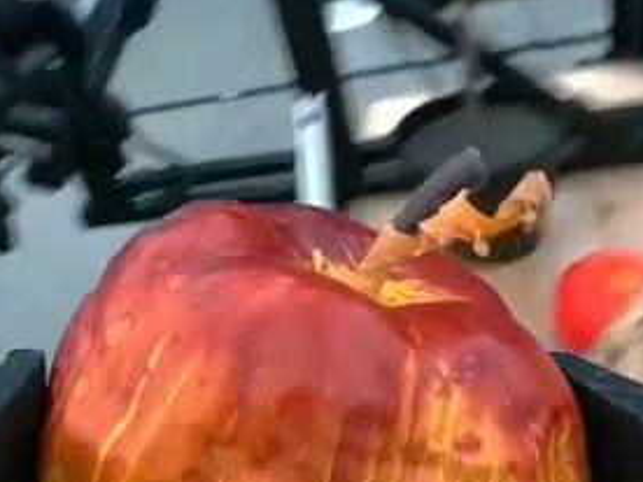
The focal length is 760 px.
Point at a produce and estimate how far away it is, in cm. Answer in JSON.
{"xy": [318, 476], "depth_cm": 7.5}
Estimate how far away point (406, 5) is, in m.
0.57
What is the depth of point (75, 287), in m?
2.23
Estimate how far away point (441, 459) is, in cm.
7.6
